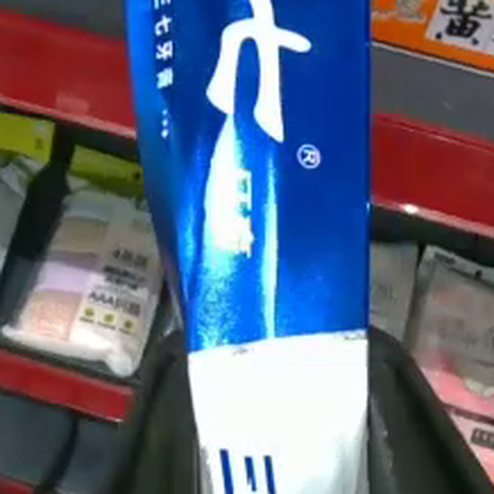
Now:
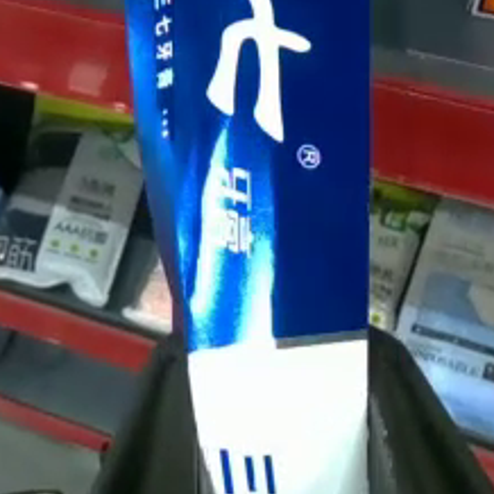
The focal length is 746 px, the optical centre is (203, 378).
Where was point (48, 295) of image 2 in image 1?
out of view
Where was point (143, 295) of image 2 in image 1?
[23, 314]
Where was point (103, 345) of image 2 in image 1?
out of view
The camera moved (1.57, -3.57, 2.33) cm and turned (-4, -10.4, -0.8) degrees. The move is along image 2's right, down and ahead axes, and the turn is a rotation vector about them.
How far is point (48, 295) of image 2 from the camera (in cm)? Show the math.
Match in image 1: out of view, so can't triangulate
Depth ≈ 72.3 cm
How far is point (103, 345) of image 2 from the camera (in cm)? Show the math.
Match in image 1: out of view, so can't triangulate
Depth ≈ 74.4 cm
